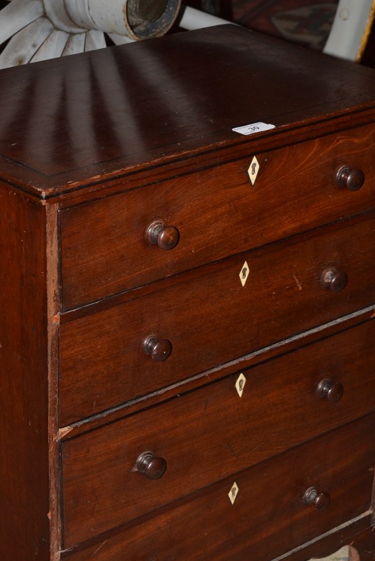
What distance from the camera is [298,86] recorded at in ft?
6.41

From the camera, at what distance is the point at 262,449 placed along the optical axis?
2.02 meters

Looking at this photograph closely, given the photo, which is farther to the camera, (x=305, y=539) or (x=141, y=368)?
(x=305, y=539)

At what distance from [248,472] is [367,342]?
0.32m

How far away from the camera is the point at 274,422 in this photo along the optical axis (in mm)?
2022

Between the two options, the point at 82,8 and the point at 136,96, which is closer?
the point at 136,96

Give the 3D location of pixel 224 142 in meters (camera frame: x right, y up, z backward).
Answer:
(0.05, 0.20, -1.71)

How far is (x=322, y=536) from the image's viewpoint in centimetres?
222

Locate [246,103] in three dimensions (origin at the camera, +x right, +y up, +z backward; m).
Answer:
(0.09, 0.27, -1.86)

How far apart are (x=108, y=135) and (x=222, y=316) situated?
0.34m

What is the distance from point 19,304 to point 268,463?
0.62 m

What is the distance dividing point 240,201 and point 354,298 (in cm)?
38

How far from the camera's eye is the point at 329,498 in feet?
7.07

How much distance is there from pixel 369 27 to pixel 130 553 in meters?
1.49

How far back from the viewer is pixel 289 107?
1848 millimetres

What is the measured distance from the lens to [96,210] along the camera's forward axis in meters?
1.59

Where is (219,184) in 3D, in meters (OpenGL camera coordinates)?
(0.05, 0.14, -1.74)

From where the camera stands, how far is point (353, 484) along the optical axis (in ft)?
7.36

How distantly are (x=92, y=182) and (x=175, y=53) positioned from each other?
63 centimetres

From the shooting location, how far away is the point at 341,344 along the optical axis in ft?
6.80

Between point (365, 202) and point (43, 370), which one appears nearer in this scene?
point (43, 370)
